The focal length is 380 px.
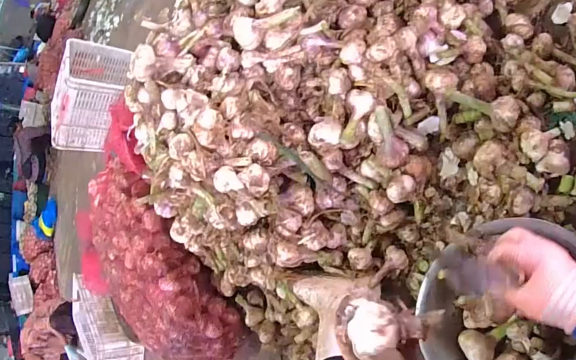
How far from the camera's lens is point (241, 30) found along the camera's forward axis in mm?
644

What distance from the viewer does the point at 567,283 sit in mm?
287

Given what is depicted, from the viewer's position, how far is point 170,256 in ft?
3.11

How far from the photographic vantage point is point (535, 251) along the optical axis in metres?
0.32

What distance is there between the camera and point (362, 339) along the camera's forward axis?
1.082ft

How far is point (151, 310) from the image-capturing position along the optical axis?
0.95 m

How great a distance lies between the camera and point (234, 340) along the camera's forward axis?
97.6 centimetres

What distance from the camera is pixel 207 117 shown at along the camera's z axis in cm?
65.0

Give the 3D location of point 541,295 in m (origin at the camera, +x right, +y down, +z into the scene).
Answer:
(0.235, 0.116, 0.296)

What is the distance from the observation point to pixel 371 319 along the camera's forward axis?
331mm
